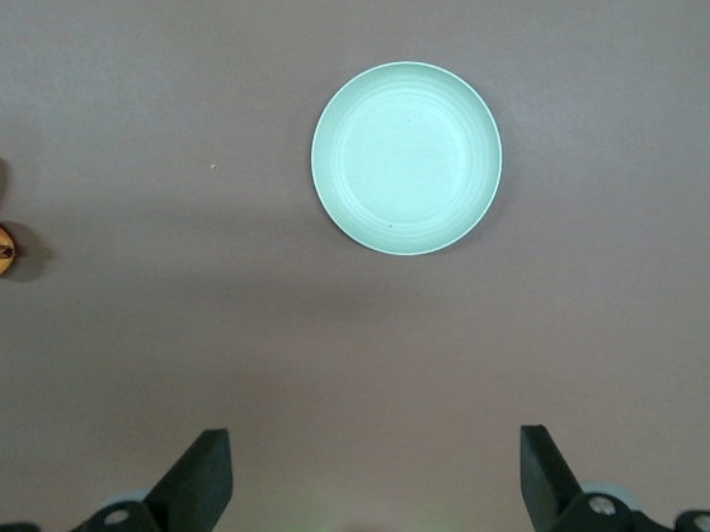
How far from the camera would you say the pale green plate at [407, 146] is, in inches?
It's roughly 23.4 in from the lens.
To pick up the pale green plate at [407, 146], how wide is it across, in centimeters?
Just about 22.6 cm.
